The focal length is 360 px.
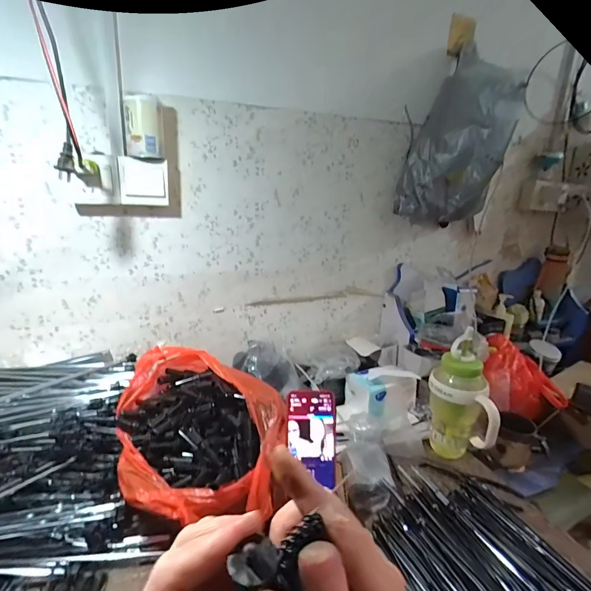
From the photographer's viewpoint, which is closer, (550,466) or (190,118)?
(190,118)

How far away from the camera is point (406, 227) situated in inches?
39.42

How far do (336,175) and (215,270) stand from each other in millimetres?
375

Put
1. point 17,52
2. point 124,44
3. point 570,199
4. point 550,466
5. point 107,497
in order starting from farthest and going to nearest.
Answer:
1. point 570,199
2. point 550,466
3. point 124,44
4. point 17,52
5. point 107,497

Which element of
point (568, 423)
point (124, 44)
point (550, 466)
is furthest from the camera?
point (568, 423)

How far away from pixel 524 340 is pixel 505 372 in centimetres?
35.6

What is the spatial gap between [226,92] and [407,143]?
1.522 feet

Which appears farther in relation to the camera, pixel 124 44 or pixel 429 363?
pixel 429 363

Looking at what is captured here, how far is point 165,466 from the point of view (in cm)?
54.8

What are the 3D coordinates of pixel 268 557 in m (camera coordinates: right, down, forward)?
(-0.011, 0.107, 0.147)

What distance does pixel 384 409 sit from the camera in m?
0.798

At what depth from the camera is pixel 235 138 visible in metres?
0.768

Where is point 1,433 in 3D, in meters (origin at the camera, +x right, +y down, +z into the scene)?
(-0.448, 0.211, 0.551)

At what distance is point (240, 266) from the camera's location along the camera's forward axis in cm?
85.0

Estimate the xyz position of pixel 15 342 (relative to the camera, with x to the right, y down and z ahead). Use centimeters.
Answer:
(-56.6, 9.6, 73.2)

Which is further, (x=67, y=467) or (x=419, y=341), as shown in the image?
(x=419, y=341)

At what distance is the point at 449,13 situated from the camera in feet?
2.915

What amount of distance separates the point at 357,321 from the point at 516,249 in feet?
2.016

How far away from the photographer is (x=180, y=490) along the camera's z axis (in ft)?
1.665

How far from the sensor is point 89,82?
646 millimetres

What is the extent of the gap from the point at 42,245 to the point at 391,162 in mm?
801

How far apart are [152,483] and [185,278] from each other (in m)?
0.432

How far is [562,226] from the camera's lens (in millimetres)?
1171
